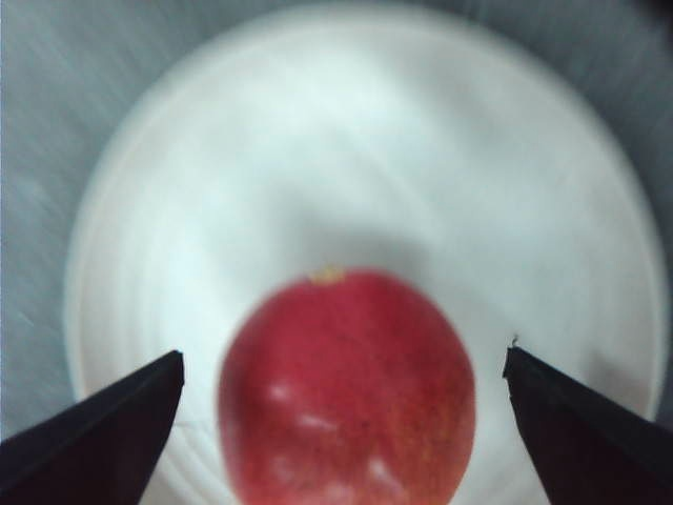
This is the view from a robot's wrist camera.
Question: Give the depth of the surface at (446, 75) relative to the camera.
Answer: Close to 186 millimeters.

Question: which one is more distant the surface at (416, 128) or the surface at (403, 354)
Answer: The surface at (416, 128) is deeper.

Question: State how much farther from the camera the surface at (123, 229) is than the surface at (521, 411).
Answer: The gap is 86 millimeters.

